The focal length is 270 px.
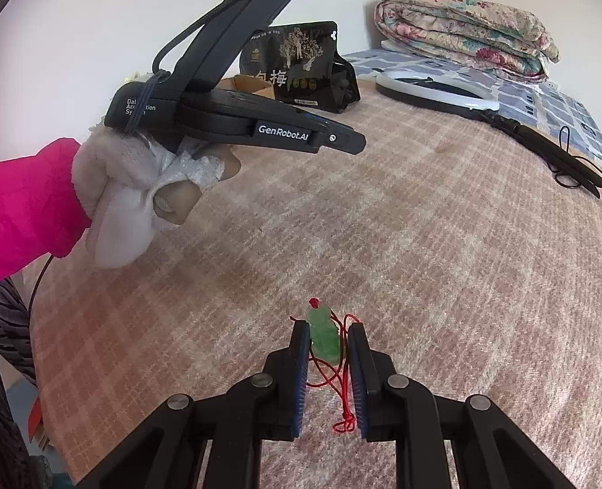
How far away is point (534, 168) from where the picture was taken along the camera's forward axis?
0.814 ft

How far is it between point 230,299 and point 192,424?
123mm

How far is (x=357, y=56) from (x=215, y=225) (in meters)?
0.96

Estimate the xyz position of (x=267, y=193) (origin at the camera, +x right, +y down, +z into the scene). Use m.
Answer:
(-0.033, -0.049, 0.258)

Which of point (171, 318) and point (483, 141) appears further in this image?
point (483, 141)

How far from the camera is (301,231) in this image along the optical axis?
218 millimetres

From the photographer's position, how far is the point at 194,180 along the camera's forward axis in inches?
6.18

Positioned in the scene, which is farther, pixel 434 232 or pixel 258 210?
pixel 258 210

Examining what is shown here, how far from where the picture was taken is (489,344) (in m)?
0.13

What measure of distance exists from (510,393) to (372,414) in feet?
0.38

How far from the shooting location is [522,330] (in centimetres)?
13.1

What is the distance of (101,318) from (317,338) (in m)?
0.20

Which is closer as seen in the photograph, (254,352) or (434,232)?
(254,352)

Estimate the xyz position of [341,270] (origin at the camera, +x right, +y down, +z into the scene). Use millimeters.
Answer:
(28, 18, 188)

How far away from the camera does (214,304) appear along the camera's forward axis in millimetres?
183

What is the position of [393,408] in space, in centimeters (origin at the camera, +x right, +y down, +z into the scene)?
(2.7, 5.0, 6.8)

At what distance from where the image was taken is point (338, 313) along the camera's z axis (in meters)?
0.17

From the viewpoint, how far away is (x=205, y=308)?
182 millimetres

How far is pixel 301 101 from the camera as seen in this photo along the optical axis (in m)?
0.41

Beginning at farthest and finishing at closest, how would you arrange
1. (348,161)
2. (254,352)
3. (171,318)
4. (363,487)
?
1. (348,161)
2. (171,318)
3. (254,352)
4. (363,487)

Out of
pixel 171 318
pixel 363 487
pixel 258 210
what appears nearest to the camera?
pixel 363 487

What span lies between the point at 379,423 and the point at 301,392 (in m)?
0.03

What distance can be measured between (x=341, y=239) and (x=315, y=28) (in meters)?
0.33
